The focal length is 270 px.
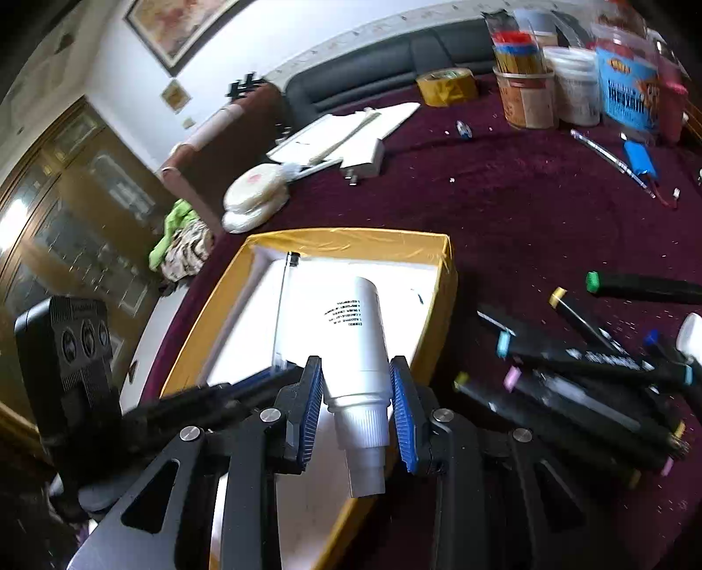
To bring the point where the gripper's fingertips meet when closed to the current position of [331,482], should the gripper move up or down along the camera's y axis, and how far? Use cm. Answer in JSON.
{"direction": "down", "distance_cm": 8.3}

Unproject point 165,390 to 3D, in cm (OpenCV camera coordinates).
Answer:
(-19.4, 9.7, 21.7)

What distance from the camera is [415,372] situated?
13.4cm

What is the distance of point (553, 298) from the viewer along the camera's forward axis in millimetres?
137

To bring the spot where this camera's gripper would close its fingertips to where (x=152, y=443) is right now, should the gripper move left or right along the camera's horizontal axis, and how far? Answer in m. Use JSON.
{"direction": "left", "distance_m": 0.087}

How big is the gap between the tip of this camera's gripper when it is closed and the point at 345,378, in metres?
0.032

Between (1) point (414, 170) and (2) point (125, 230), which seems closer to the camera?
(1) point (414, 170)

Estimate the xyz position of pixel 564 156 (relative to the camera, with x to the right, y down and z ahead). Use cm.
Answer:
(23.2, -15.4, 19.6)

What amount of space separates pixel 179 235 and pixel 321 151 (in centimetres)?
188.6

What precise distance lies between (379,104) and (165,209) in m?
2.993

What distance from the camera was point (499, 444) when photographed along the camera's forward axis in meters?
0.062

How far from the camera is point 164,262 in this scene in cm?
182.2

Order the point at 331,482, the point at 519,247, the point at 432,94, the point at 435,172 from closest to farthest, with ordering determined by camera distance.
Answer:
the point at 331,482
the point at 519,247
the point at 435,172
the point at 432,94

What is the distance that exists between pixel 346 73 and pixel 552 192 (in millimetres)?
1377

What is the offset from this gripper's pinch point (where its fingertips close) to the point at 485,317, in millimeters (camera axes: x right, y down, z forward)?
(81, -24, 24)

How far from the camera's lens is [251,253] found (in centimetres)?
28.2

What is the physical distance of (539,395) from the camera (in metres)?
0.113

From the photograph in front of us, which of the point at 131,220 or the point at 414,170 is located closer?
the point at 414,170

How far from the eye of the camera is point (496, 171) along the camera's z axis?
228 mm

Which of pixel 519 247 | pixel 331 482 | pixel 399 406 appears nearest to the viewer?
pixel 399 406

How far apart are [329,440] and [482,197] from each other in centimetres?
23.9

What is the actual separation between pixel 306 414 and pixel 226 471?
3.3 centimetres

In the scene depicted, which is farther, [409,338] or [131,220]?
[131,220]

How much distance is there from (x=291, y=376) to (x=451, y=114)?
1.376ft

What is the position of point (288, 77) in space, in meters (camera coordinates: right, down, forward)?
(-0.422, -1.443, 1.297)

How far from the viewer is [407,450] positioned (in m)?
0.071

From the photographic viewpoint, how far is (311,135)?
1.549ft
